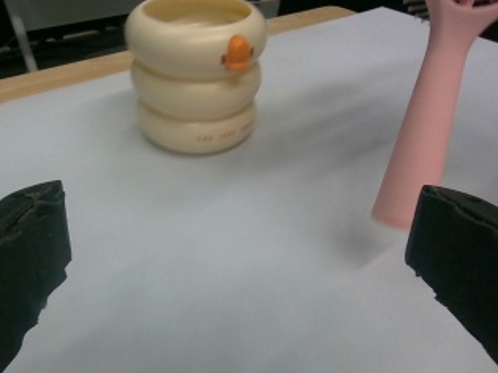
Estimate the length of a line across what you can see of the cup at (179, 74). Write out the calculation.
Actual size: about 9.8 cm
Edges: (130, 74), (261, 74)
Size in pixels = 261 - 130 = 131 px
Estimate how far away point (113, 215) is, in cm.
23.1
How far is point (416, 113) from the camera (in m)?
0.178
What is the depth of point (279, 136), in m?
0.300
